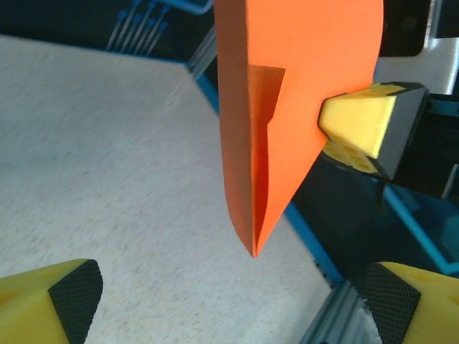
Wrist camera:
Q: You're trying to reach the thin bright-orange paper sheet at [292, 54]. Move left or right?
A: right
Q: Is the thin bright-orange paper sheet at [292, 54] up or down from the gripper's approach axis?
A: up
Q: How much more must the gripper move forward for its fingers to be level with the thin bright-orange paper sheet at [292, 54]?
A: 7.7 cm
